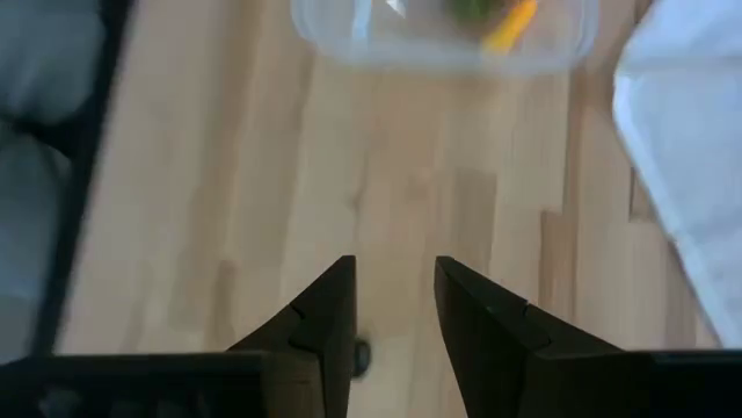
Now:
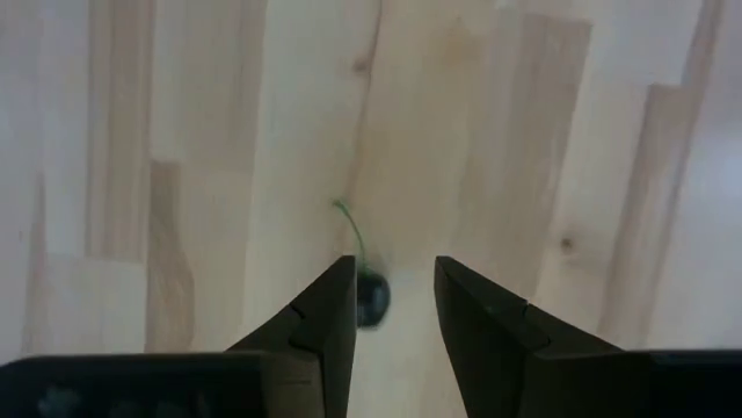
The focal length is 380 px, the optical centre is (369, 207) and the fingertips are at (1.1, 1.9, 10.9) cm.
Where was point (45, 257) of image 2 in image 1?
[142, 326]
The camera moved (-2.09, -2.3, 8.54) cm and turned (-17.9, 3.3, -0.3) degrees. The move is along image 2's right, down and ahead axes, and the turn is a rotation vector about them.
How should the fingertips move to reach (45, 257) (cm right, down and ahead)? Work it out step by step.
Match in image 1: (142, 326)
Lens distortion: small
Corrected for the turn = (142, 326) rotated by (17.9, -3.3, 0.3) degrees = (122, 204)
Parallax in x = 122 - 45 = 77 px
Pixels from centre = 122 - 369 = -247 px
Depth = (focal length * move right - pixels from centre * move ahead) / parallax = (380 * (-2.09) - (-247) * 8.54) / 77 = (-794.2 - (-2109.38)) / 77 = 1315.18 / 77 = 17.1 cm
Right of the camera ~ -14.8 cm
Down from the camera ~ 2.3 cm
Offset = (right, down, depth) - fingertips = (-14.8, 2.3, 17.1) - (1.1, 1.9, 10.9) = (-15.9, 0.4, 6.2) cm
Between the fingers? no
